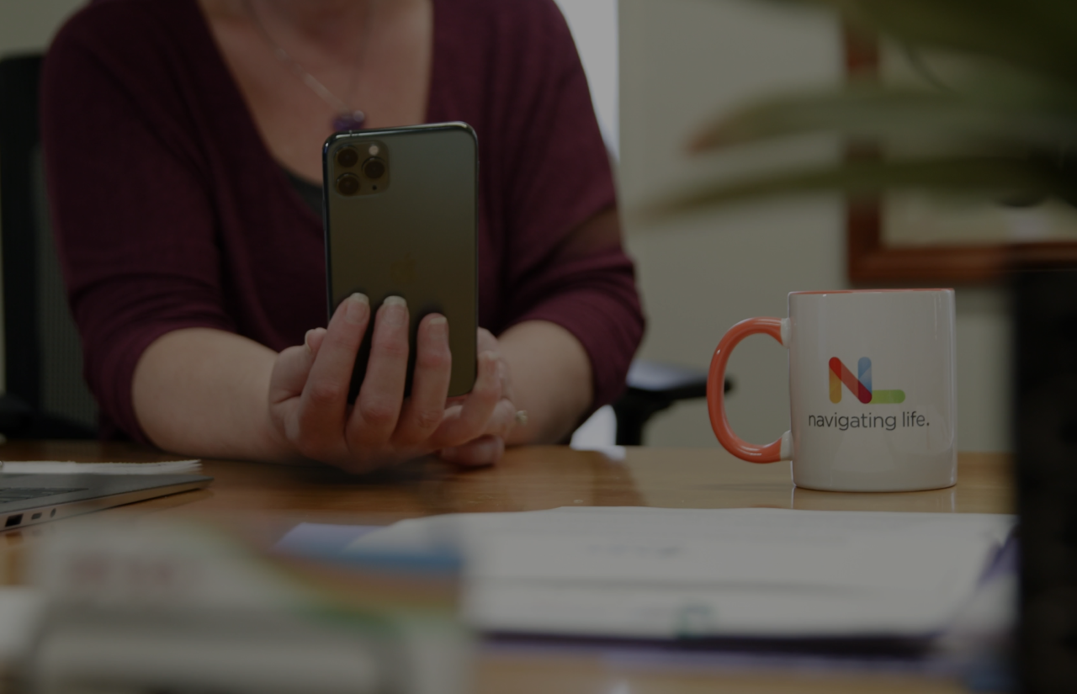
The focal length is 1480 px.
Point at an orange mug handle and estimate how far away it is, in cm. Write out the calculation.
Pixel: (719, 396)
Edge pixels: (738, 323), (749, 462)
Apparent size = √((749 - 738)² + (462 - 323)²) = 139 px
Actual size ≈ 7.3 cm
Distance = focal length × actual size / apparent size = 1480 × 7.3 / 139 = 77.7 cm
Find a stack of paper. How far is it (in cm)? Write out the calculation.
Pixel: (711, 567)
Edge pixels: (345, 551), (980, 573)
Apparent size = √((980 - 345)² + (573 - 551)²) = 635 px
Actual size ≈ 23.8 cm
Distance = focal length × actual size / apparent size = 1480 × 23.8 / 635 = 55.5 cm
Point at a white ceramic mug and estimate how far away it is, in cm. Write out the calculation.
Pixel: (860, 390)
Edge pixels: (708, 389), (954, 390)
Apparent size = √((954 - 708)² + (390 - 389)²) = 246 px
Actual size ≈ 12.0 cm
Distance = focal length × actual size / apparent size = 1480 × 12.0 / 246 = 72.2 cm
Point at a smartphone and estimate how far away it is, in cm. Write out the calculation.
Pixel: (406, 232)
Edge pixels: (387, 129), (449, 394)
Apparent size = √((449 - 387)² + (394 - 129)²) = 272 px
Actual size ≈ 14.0 cm
Distance = focal length × actual size / apparent size = 1480 × 14.0 / 272 = 76.2 cm
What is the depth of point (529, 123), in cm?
118.0
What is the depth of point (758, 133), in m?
0.373
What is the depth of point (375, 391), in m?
0.759
